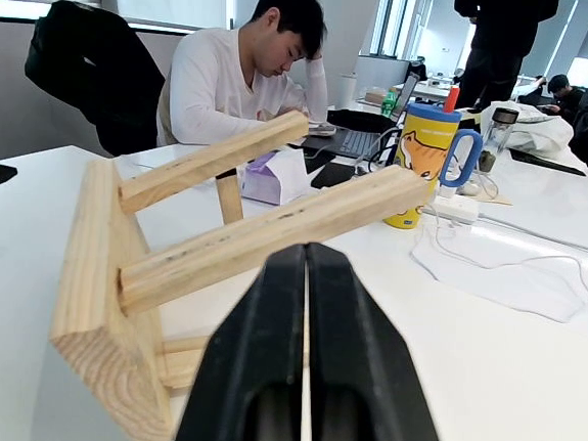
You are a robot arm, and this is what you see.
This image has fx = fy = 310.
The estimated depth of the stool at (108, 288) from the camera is 151 mm.
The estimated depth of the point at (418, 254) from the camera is 502 mm.
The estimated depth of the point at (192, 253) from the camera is 173 mm.
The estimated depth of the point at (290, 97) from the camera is 1215 mm.
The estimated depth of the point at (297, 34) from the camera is 981 mm.
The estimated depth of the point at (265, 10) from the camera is 982 mm.
